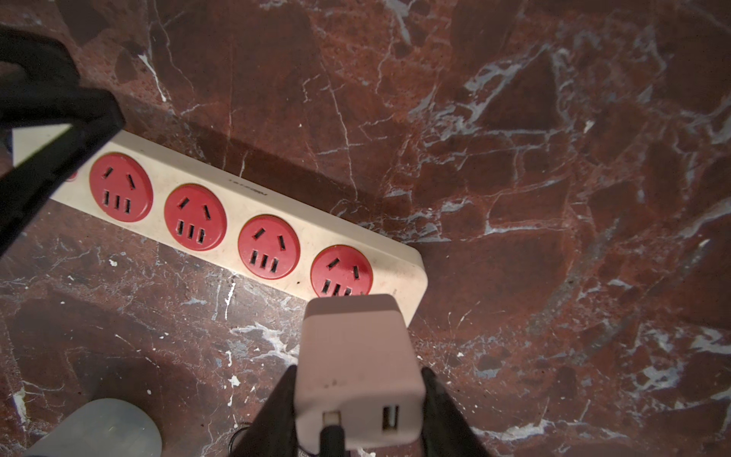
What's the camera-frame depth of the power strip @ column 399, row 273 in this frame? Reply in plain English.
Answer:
Relative to the camera, the power strip @ column 399, row 273 sits at a depth of 14.7 centimetres.
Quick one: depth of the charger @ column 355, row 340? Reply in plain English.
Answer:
The charger @ column 355, row 340 is at a depth of 9.1 centimetres.
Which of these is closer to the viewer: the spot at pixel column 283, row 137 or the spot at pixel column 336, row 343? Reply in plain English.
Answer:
The spot at pixel column 283, row 137 and the spot at pixel column 336, row 343 differ in depth, and the closer of them is the spot at pixel column 336, row 343.
